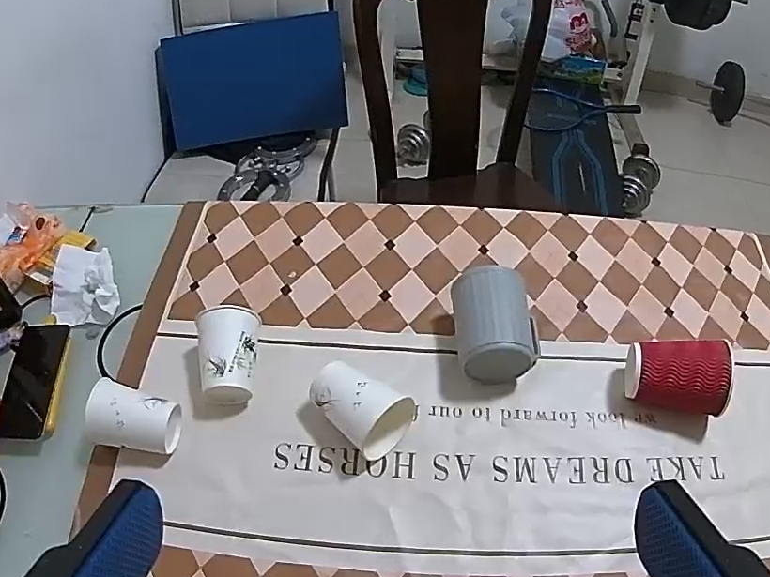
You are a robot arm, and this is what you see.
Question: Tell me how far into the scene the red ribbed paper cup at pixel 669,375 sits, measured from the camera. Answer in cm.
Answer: Maybe 52.8cm.

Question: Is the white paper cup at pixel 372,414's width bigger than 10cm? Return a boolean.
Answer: False

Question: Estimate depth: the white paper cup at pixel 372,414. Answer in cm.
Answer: The camera is 50.1cm from the white paper cup at pixel 372,414.

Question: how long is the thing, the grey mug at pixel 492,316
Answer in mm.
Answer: Maybe 121mm.

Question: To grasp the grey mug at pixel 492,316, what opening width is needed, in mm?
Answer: Somewhere near 78mm.

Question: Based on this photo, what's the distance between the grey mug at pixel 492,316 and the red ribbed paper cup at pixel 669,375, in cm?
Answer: They're about 19.2cm apart.

